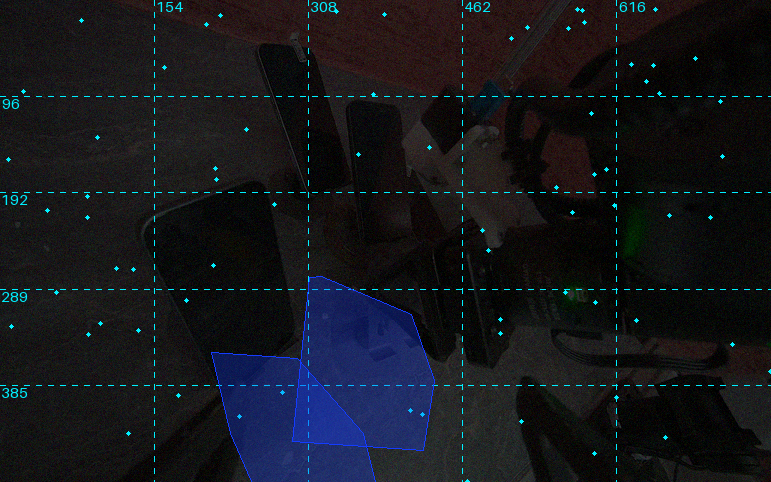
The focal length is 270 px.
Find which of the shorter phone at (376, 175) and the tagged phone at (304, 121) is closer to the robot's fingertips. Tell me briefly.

The shorter phone is nearer.

